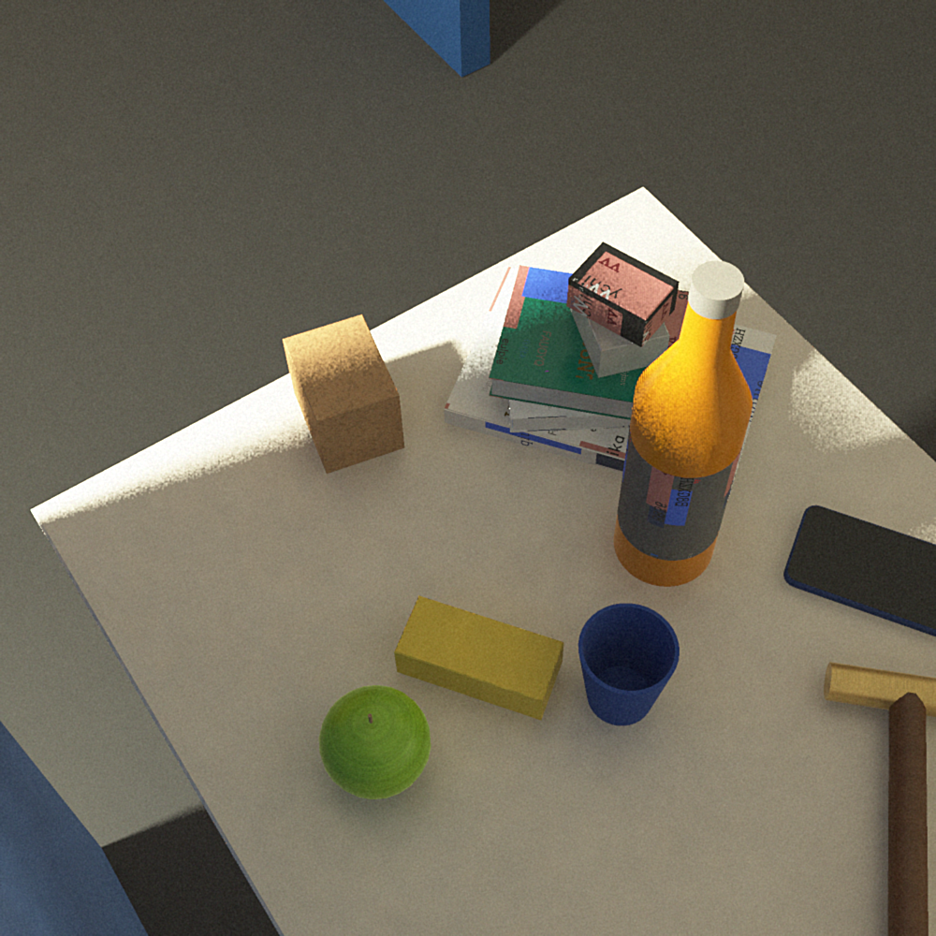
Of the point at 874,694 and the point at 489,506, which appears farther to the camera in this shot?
the point at 489,506

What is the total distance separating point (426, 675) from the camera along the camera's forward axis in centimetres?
94.8

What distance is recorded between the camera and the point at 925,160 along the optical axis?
2174 mm

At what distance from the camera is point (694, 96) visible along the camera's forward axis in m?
2.267

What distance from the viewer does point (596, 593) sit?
99.5 centimetres

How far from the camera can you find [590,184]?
2.157 meters

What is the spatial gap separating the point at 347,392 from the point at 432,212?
1174 mm

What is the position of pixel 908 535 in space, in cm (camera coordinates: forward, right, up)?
(100.9, 33.3, -5.1)

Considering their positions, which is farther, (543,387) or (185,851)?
(185,851)

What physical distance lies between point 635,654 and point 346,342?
1.076 feet

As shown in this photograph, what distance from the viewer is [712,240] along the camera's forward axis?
208.6cm

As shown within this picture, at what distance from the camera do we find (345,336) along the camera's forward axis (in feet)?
3.418

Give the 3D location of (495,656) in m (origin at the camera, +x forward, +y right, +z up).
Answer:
(0.931, 0.019, -0.132)

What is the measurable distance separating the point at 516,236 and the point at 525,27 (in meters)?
0.503

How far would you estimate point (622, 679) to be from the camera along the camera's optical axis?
953 mm

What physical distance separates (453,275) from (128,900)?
1.021 metres

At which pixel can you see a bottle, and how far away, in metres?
(685, 439), 0.840 metres

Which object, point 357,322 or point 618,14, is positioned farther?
point 618,14
